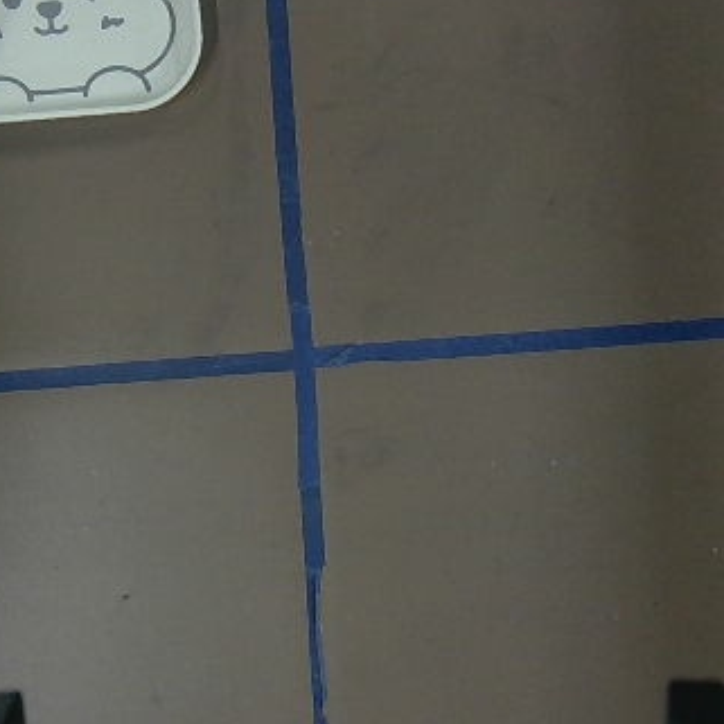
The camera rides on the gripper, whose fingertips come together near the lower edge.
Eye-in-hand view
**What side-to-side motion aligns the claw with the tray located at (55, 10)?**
11.1 centimeters left

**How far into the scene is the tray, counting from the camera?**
49.5 centimeters

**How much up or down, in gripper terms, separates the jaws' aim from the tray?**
17.1 centimeters up

